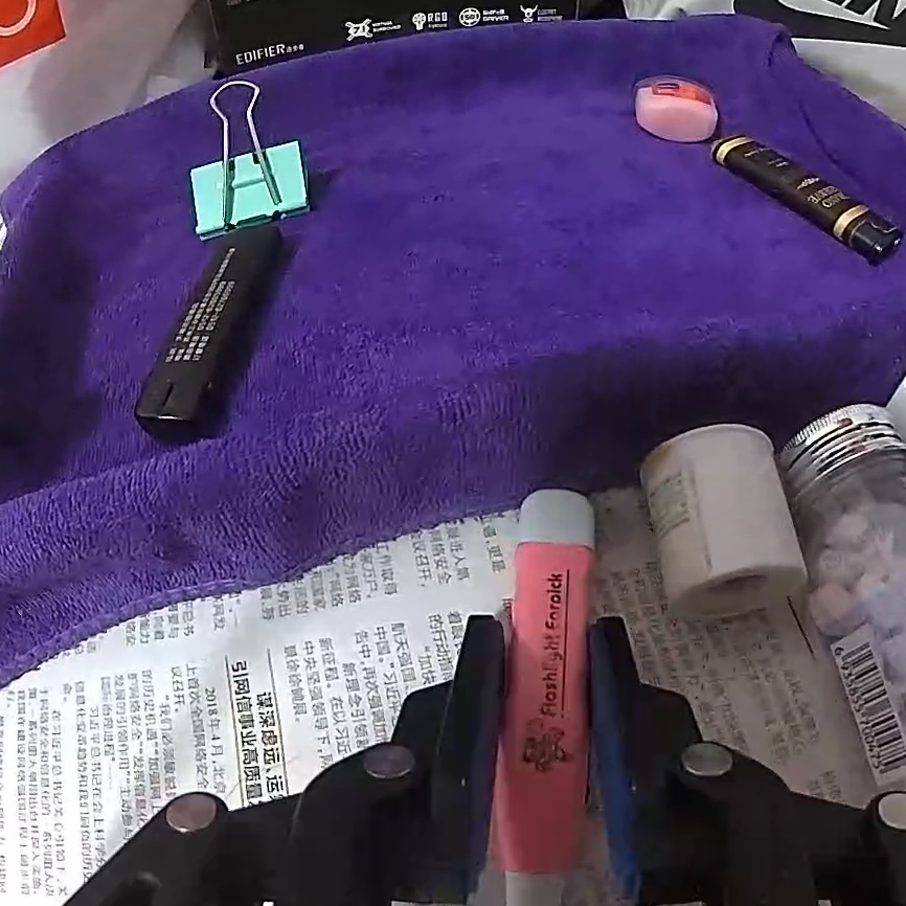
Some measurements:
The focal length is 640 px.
1. If objects in the photo were listed from top to bottom, which of the pink tube seen at column 546, row 691 or the white jar would come later?
The pink tube.
2. Which of the pink tube seen at column 546, row 691 or the teal binder clip has the larger y coordinate if y increases downward in the image?
The pink tube.
3. If a push sent the white jar sliding away from the pink tube seen at column 546, row 691, which direction would it head from the camera's viewpoint, left or right?
Right.
4. In which direction, rightward or leftward from the camera, would a sideways sweep of the pink tube seen at column 546, row 691 bring it into contact with the teal binder clip?
Leftward.
5. After rotating the image 360 degrees, is the teal binder clip on the right or left of the dark brown tube seen at column 810, row 200?
Left.
